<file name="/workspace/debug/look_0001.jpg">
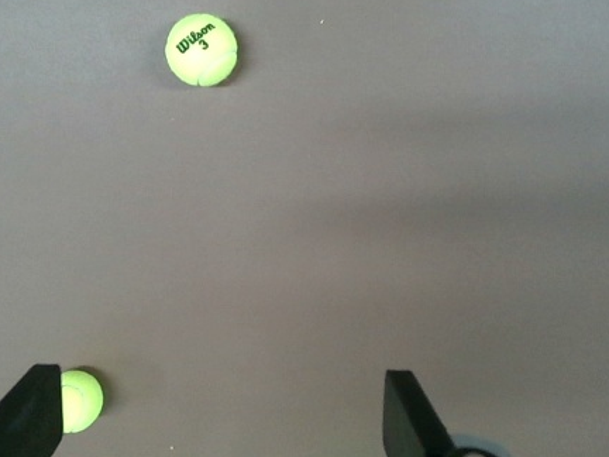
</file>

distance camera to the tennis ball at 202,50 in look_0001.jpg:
19.1 in
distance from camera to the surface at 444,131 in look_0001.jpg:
23.0 in
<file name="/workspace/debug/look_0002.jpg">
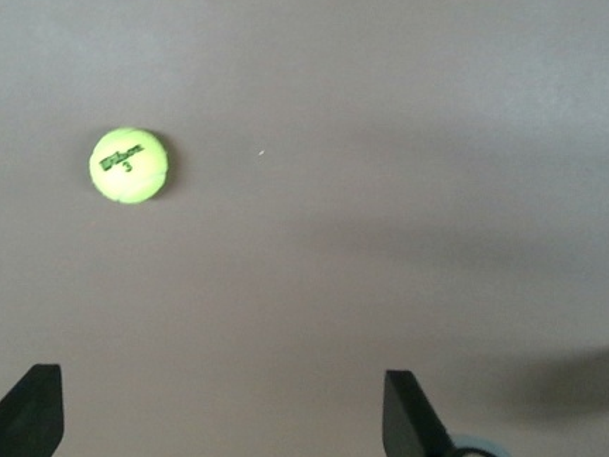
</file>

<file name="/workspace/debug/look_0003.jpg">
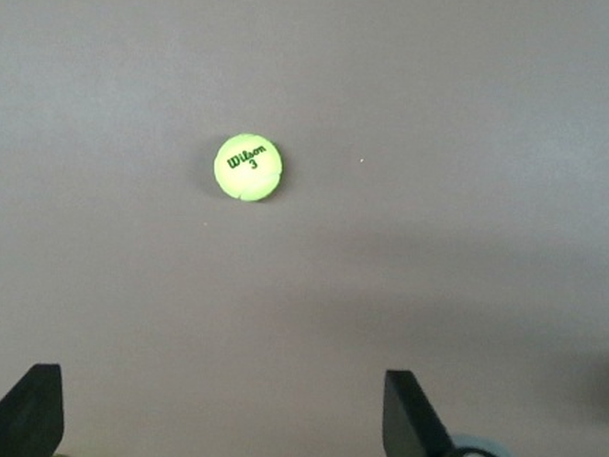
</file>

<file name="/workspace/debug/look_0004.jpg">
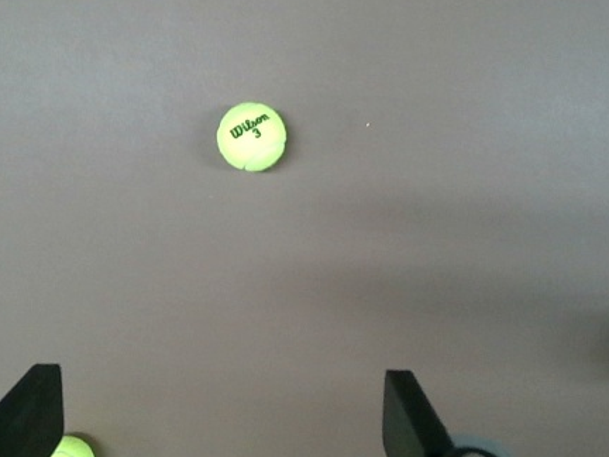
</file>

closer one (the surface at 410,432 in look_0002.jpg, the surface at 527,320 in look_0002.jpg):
the surface at 410,432 in look_0002.jpg
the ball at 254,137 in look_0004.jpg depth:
20.3 in
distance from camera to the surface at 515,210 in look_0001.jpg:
24.2 in
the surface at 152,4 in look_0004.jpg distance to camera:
21.7 in
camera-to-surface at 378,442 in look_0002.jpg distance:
24.1 in
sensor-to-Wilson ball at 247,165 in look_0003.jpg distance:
20.9 in
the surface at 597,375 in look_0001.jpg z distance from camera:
26.6 in
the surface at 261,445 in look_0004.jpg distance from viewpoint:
24.9 in
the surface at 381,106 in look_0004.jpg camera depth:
22.8 in
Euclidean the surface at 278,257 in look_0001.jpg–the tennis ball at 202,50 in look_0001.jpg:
9.5 in
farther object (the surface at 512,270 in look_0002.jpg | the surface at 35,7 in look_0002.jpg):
the surface at 512,270 in look_0002.jpg
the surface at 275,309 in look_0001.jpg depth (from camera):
24.8 in
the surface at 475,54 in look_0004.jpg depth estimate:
22.7 in
